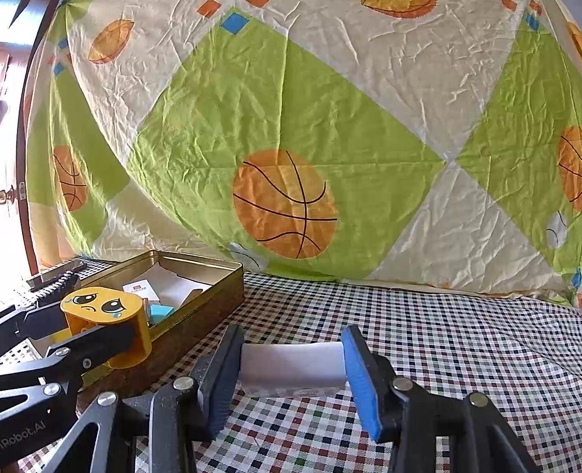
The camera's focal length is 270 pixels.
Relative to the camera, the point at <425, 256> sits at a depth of 36.5 centimetres.
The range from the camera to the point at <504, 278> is 33.7 centimetres.
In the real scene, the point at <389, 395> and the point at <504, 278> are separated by 42.3 centimetres, point to point.
